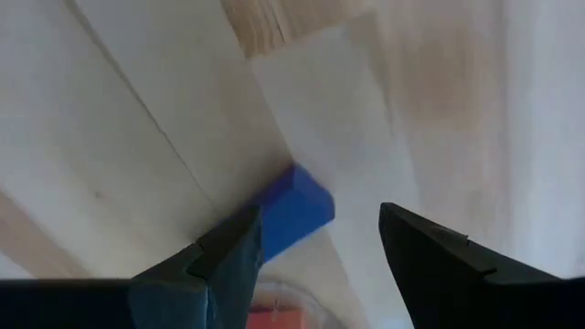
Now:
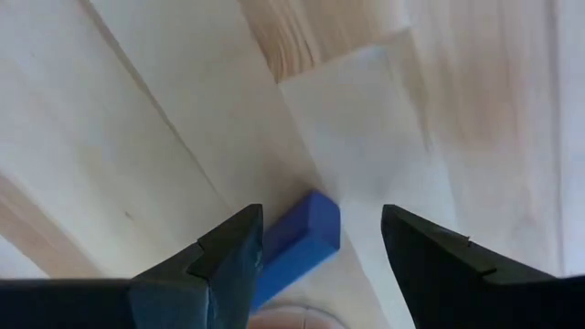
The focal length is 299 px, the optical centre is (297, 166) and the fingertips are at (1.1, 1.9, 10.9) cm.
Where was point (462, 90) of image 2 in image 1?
[421, 68]
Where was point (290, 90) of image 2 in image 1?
[261, 67]
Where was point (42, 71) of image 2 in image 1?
out of view
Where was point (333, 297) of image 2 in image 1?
[304, 272]
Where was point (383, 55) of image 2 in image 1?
[349, 33]
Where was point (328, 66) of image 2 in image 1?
[297, 43]
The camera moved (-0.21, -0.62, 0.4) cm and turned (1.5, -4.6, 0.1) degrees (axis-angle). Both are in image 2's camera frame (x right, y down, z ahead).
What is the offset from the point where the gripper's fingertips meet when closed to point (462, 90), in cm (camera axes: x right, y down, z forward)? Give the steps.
Same point in image 1: (421, 68)
Lens distortion: small
Corrected for the turn = (421, 68) rotated by (-1.5, 4.6, -0.1) degrees = (449, 73)
Parallax in y = 73 - 90 = -17 px
Pixels from centre = 73 - 166 = -93 px
Depth = (focal length · move down - pixels from centre · move ahead) / parallax = (299 · (-0.62) - (-93) · 0.4) / (-17) = (-185.38 - (-37.2)) / (-17) = -148.18 / (-17) = 8.7 cm
Right of the camera = (x - centre x) · depth / focal length = (462 - 297) · 8.7 / 299 = 4.8 cm
Down from the camera = (y - centre y) · depth / focal length = (90 - 166) · 8.7 / 299 = -2.2 cm
Offset = (right, down, depth) - fingertips = (4.8, -2.2, 8.7) - (1.1, 1.9, 10.9) = (3.7, -4.1, -2.2) cm
Between the fingers? no
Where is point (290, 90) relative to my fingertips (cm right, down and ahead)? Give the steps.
Same point in image 1: (261, 67)
Lens distortion: small
Corrected for the turn = (261, 67) rotated by (-1.5, 4.6, -0.1) degrees = (285, 76)
Parallax in y = 76 - 90 = -14 px
Pixels from centre = 76 - 166 = -90 px
Depth = (focal length · move down - pixels from centre · move ahead) / parallax = (299 · (-0.62) - (-90) · 0.4) / (-14) = (-185.38 - (-36)) / (-14) = -149.38 / (-14) = 10.7 cm
Right of the camera = (x - centre x) · depth / focal length = (290 - 297) · 10.7 / 299 = -0.3 cm
Down from the camera = (y - centre y) · depth / focal length = (90 - 166) · 10.7 / 299 = -2.7 cm
Offset = (right, down, depth) - fingertips = (-0.3, -2.7, 10.7) - (1.1, 1.9, 10.9) = (-1.4, -4.6, -0.2) cm
Between the fingers? no
